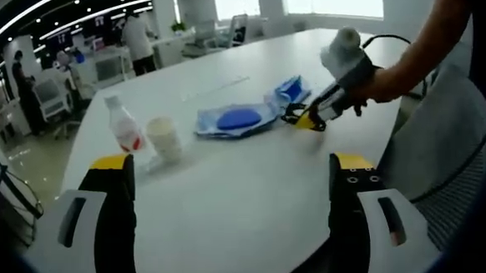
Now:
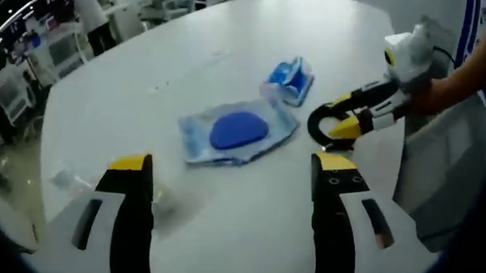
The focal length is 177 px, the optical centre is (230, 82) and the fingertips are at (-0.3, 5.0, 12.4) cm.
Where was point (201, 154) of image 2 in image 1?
[207, 130]
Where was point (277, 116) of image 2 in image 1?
[270, 112]
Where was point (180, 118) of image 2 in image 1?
[199, 110]
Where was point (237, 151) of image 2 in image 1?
[234, 130]
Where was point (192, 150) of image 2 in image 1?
[202, 127]
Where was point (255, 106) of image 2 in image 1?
[256, 106]
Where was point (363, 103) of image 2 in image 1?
[319, 101]
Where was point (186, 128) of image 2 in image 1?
[202, 115]
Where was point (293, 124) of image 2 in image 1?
[277, 115]
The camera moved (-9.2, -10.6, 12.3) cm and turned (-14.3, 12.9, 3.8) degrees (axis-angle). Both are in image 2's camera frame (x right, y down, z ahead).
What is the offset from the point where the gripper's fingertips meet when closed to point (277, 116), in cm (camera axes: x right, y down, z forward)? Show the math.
In image 1: (270, 112)
Lens distortion: small
With the camera's turn undone = (270, 112) rotated by (14.3, -12.9, -3.8) degrees = (230, 66)
Shift in y = 66 - 116 = -50 px
Pixels from centre = 66 - 82 = -16 px
Depth = (focal length * move down - pixels from centre * move ahead) / shift = (177 * (-10.6) - (-16) * 12.3) / (-50) = (-1876.2 - (-196.8)) / (-50) = -1679.4 / (-50) = 33.6 cm
Right of the camera: about 9.2 cm
Down from the camera: about 6.7 cm
Offset = (right, down, depth) - fingertips = (9.2, 6.7, 33.6) - (-0.3, 5.0, 12.4) = (9.5, 1.7, 21.2) cm
Between the fingers? no
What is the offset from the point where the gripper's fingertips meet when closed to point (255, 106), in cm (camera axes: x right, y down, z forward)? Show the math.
In image 1: (256, 106)
Lens distortion: small
With the camera's turn undone = (256, 106) rotated by (14.3, -12.9, -3.8) degrees = (216, 61)
Shift in y = 61 - 106 = -45 px
Pixels from centre = 61 - 82 = -21 px
Depth = (focal length * move down - pixels from centre * move ahead) / shift = (177 * (-10.6) - (-21) * 12.3) / (-45) = (-1876.2 - (-258.3)) / (-45) = -1617.9 / (-45) = 36.0 cm
Right of the camera = (x - centre x) * depth / focal length = (255 - 230) * 36.0 / 177 = 5.1 cm
Down from the camera = (y - centre y) * depth / focal length = (106 - 82) * 36.0 / 177 = 4.9 cm
Offset = (right, down, depth) - fingertips = (5.1, 4.9, 36.0) - (-0.3, 5.0, 12.4) = (5.4, -0.1, 23.6) cm
Between the fingers? no
